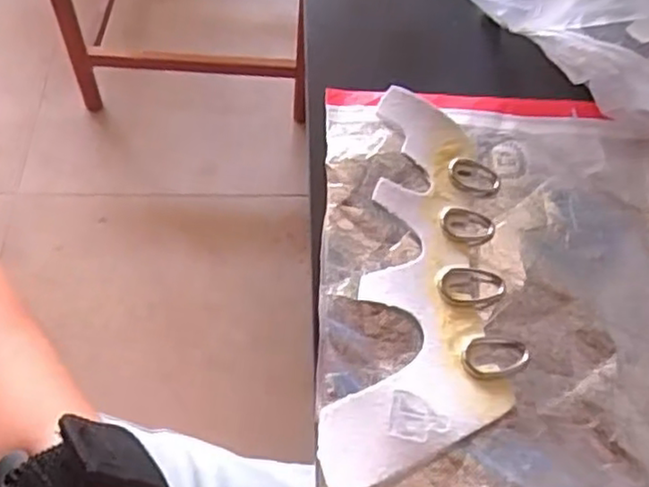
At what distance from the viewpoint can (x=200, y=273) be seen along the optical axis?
44.10 inches

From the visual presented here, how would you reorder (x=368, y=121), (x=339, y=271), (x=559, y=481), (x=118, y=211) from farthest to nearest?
(x=118, y=211) > (x=368, y=121) > (x=339, y=271) > (x=559, y=481)

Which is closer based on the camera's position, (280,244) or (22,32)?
(280,244)

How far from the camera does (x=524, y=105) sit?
0.411 meters

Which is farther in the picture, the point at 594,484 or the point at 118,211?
the point at 118,211

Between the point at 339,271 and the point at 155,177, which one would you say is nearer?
the point at 339,271

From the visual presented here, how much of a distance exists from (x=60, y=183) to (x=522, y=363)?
107.2 cm

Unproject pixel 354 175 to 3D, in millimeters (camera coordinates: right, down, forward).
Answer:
(17, -37, 373)

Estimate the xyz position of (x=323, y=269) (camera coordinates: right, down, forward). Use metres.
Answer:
(0.000, 0.013, 0.344)

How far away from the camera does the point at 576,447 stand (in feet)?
1.035

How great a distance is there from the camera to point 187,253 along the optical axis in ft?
3.720

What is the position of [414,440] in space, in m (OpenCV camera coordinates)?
(0.038, 0.083, 0.301)

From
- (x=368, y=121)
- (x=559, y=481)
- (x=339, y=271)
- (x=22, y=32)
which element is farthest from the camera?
(x=22, y=32)

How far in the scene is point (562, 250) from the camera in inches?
14.23

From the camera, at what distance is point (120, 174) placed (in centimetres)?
121.1

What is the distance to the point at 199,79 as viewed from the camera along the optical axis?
1239mm

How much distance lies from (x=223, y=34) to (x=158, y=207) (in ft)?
1.470

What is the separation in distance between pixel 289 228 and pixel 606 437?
35.14 inches

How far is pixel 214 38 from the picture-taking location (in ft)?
4.585

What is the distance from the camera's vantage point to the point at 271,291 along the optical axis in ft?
3.663

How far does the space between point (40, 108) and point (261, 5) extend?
50.0 cm

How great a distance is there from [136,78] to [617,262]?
41.16 inches

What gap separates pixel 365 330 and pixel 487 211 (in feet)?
0.320
